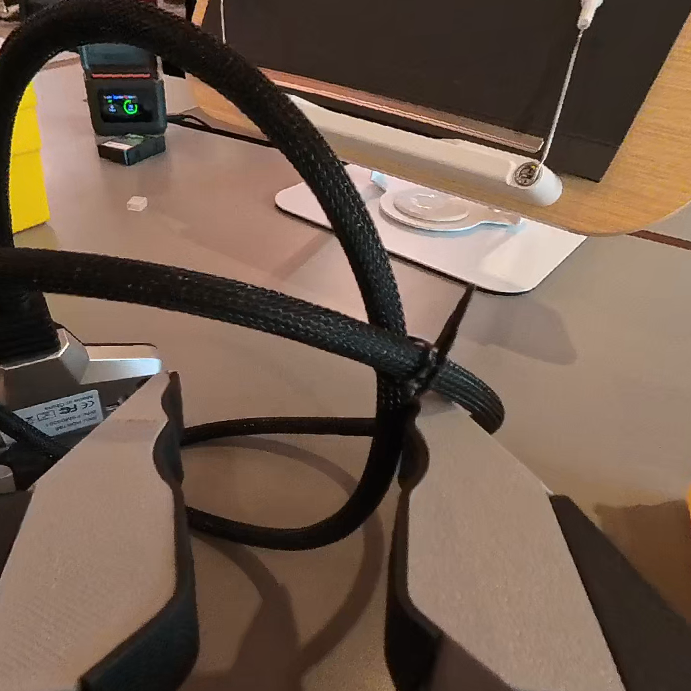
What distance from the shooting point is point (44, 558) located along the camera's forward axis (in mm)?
71

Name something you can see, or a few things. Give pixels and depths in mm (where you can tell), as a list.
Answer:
- thick braided black cable (202,55)
- zip tie (429,358)
- thinner black cord (276,536)
- silver switch (39,400): 189 mm

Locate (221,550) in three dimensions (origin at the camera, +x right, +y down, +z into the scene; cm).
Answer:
(-4.8, 8.0, 19.4)

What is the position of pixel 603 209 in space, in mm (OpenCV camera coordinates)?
(127, -64, 301)

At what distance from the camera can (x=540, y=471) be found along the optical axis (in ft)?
0.83

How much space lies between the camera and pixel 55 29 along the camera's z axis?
11.6cm

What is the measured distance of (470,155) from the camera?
306 millimetres

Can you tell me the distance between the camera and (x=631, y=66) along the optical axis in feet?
0.98

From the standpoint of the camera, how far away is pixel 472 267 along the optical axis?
0.41 metres

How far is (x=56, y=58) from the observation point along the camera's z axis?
80.1 centimetres

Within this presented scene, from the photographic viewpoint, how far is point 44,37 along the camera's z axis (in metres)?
0.12
